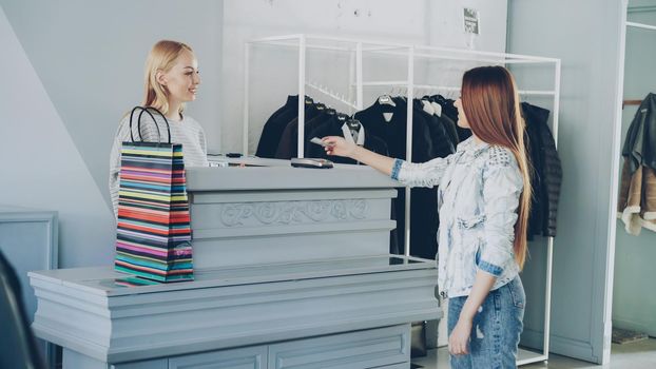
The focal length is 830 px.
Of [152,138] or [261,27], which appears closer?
[152,138]

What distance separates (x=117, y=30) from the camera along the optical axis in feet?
11.2

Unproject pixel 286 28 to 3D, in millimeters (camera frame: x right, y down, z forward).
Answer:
(-228, -850, 4543)

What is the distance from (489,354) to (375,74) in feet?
9.68

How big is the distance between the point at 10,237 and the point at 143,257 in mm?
1159

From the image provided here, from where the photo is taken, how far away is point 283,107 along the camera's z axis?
14.2ft

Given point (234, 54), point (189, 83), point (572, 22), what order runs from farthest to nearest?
point (572, 22), point (234, 54), point (189, 83)

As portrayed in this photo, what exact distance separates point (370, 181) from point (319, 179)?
20 cm

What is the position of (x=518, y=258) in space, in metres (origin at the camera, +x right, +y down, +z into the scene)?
(0.55, 0.22, 2.41)

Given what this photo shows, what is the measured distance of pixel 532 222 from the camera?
4867 mm

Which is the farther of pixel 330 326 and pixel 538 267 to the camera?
pixel 538 267

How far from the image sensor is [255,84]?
4430 mm

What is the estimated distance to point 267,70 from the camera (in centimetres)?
446

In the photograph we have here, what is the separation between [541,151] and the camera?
490cm

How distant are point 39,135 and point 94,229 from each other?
43 cm

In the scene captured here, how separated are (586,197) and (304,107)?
2012 mm

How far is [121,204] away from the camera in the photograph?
6.64ft

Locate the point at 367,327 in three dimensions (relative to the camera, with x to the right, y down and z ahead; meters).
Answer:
(0.11, 0.39, 2.28)

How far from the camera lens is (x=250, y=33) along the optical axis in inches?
172

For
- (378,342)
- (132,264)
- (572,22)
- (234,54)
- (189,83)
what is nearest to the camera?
(132,264)

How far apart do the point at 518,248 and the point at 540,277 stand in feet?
9.71

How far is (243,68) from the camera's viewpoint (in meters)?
4.34

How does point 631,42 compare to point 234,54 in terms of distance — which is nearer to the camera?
point 234,54
